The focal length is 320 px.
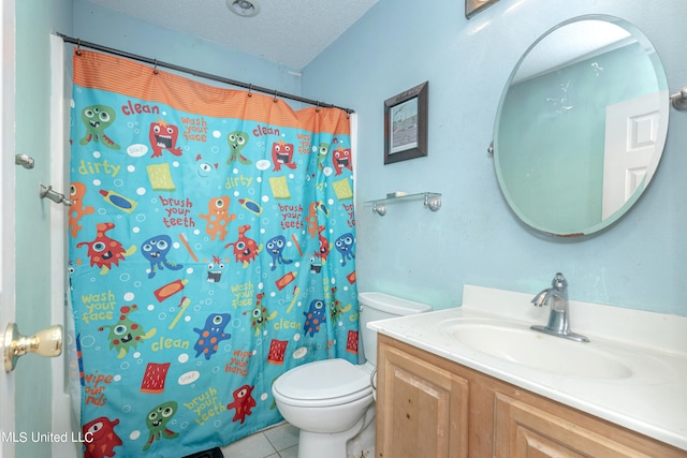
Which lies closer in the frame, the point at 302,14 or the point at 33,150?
the point at 33,150

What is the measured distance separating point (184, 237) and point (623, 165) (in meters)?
1.73

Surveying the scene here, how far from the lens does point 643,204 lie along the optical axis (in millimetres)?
886

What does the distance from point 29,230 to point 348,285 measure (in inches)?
56.8

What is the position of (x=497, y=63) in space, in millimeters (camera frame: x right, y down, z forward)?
(601, -644, 1240)

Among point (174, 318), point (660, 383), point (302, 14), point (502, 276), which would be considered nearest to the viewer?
point (660, 383)

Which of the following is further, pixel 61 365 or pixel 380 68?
pixel 380 68

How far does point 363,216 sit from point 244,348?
3.28 feet

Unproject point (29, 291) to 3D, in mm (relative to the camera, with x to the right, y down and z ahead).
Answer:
(-922, 183, 935)

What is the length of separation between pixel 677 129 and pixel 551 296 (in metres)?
0.55

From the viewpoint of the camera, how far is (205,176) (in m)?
1.62

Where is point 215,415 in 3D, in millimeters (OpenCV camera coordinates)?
(-664, 967, 1647)

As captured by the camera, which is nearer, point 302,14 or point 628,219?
point 628,219

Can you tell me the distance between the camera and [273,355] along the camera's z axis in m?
1.81

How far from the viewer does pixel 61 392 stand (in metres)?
1.28

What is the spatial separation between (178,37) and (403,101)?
160 centimetres

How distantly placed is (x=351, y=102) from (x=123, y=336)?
1.77m

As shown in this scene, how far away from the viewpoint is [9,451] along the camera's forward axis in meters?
0.44

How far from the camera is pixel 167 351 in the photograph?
5.01 feet

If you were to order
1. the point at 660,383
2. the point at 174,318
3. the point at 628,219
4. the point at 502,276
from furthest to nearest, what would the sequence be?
the point at 174,318
the point at 502,276
the point at 628,219
the point at 660,383

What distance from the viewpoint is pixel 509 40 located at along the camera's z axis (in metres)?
1.20

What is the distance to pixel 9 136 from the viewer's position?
0.48m

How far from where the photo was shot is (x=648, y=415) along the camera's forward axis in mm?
538
